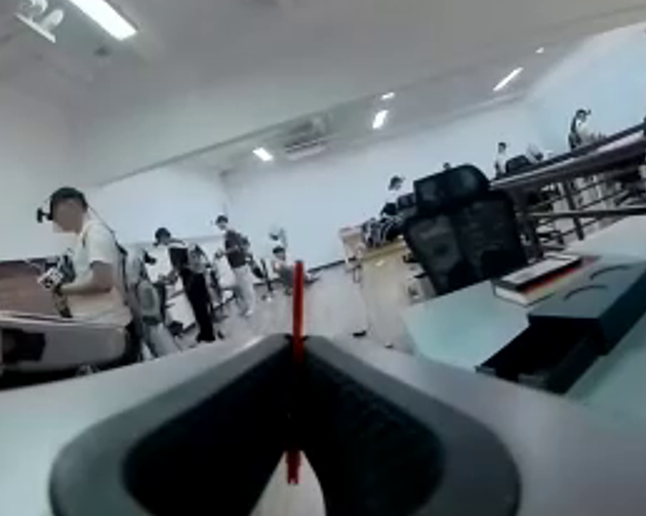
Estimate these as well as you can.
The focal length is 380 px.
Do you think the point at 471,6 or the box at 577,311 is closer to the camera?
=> box at 577,311
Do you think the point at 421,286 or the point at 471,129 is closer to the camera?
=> point at 421,286
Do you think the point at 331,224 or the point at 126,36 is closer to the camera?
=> point at 126,36
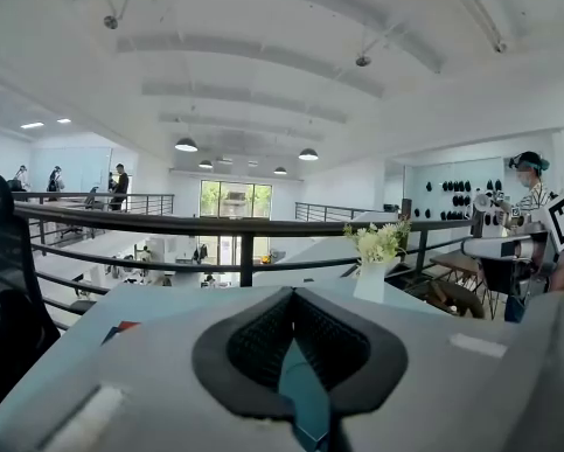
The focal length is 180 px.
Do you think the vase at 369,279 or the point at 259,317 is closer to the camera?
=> point at 259,317
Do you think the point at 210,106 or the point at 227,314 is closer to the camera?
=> point at 227,314
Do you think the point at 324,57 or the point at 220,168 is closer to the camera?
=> point at 324,57
